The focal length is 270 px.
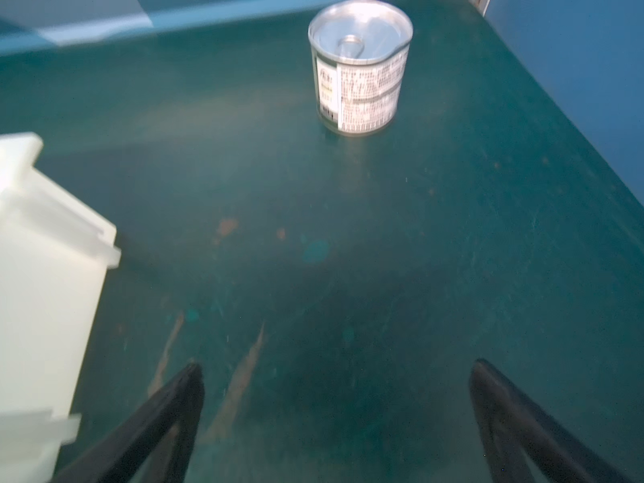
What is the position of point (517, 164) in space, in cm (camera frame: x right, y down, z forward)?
(15.7, -5.8, 21.0)

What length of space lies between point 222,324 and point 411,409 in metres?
0.118

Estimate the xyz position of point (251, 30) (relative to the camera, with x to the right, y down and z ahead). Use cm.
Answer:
(-8.3, -23.3, 30.7)

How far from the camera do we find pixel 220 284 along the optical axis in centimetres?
18.4

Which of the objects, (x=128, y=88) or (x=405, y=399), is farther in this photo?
(x=128, y=88)

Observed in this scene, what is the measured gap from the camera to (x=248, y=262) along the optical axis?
0.620 feet

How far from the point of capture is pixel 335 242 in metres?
0.192

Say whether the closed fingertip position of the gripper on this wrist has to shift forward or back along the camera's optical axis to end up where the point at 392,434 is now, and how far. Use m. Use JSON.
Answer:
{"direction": "forward", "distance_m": 0.048}

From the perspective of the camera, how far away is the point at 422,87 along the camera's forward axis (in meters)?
0.253

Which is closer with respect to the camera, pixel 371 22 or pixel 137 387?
pixel 137 387

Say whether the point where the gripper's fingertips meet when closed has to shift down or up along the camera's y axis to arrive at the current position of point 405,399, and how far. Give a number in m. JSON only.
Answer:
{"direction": "down", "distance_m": 0.035}

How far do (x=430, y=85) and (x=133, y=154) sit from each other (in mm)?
279

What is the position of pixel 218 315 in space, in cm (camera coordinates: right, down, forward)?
(-6.5, 4.3, 17.5)

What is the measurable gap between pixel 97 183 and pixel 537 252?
1.105 feet

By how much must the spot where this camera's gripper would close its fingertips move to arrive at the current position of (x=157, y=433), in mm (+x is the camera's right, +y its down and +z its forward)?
(-46, 4, -20)

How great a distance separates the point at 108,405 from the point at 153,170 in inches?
6.23

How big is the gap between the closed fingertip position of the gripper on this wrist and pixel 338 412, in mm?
68

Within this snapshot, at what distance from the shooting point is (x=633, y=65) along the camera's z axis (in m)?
0.189

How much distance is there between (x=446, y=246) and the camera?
186 millimetres

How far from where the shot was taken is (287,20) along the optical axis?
1.024 ft

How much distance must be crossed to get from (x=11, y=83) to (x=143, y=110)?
16.3 centimetres

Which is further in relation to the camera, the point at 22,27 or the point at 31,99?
the point at 22,27

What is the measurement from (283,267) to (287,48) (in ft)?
0.789

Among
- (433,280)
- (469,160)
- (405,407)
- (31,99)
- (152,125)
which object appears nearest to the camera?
(405,407)

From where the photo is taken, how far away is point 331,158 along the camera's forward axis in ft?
0.730

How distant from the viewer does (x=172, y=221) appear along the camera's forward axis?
20.5 cm

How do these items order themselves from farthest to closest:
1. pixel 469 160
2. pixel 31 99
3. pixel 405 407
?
pixel 31 99, pixel 469 160, pixel 405 407
